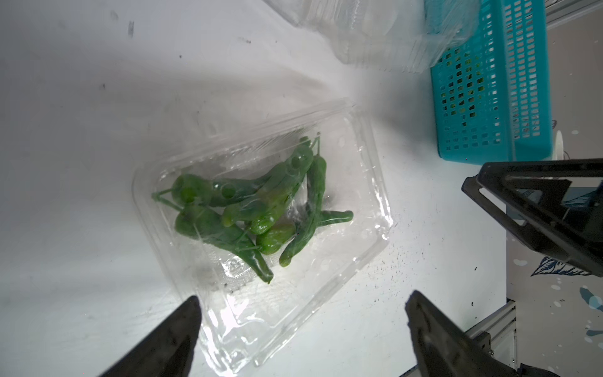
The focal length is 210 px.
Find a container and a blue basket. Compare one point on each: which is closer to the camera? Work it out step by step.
Container: pixel (254, 313), depth ≈ 19.4 cm
Blue basket: pixel (488, 75), depth ≈ 27.8 cm
Compare the depths: 19.4 < 27.8
Closer to the camera: container
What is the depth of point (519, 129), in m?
0.422
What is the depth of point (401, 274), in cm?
31.6
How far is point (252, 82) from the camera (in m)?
0.195
